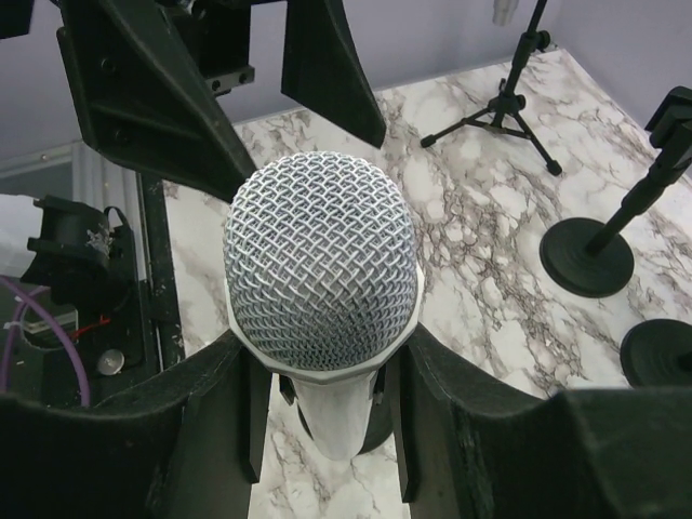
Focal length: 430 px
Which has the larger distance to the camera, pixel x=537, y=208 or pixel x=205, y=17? pixel x=537, y=208
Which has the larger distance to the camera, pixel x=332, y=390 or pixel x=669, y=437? pixel x=332, y=390
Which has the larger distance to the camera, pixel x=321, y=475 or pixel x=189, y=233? pixel x=189, y=233
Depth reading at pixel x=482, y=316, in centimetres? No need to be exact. approx. 50 centimetres
